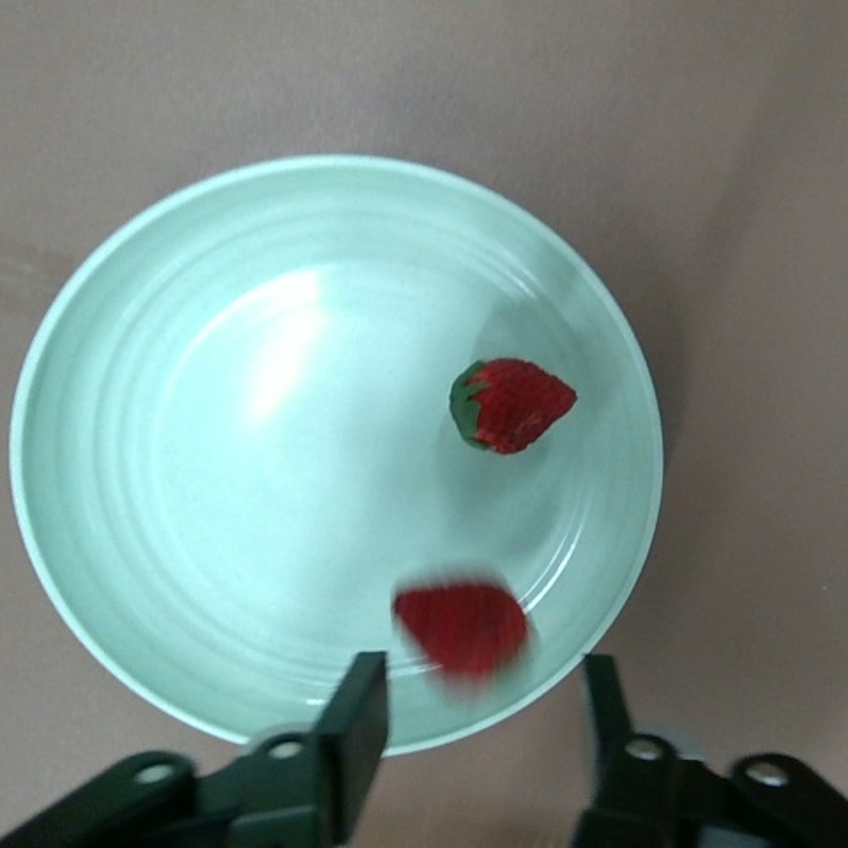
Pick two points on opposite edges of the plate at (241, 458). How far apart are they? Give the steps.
Actual span: about 19.6 cm
Edge pixels: (11, 429), (661, 474)
Span in pixels = sqrt((661 - 11)^2 + (474 - 429)^2) = 652 px
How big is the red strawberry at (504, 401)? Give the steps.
Actual span: about 3.2 cm
Edge pixels: (464, 437), (540, 369)
Span in pixels = sqrt((540 - 464)^2 + (437 - 369)^2) = 102 px
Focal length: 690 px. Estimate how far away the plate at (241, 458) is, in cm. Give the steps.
Distance = focal length * actual span / span in pixels = 690 * 19.6 / 652 = 20.7 cm
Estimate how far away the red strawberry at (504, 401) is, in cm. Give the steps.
Distance = focal length * actual span / span in pixels = 690 * 3.2 / 102 = 21.6 cm
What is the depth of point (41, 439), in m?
0.201
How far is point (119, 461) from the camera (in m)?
0.217
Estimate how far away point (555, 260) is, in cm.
21.2
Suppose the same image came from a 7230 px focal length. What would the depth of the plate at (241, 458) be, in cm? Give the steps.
Distance = focal length * actual span / span in pixels = 7230 * 19.6 / 652 = 217.3 cm
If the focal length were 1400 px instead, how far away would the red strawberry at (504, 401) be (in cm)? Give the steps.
Distance = focal length * actual span / span in pixels = 1400 * 3.2 / 102 = 43.9 cm
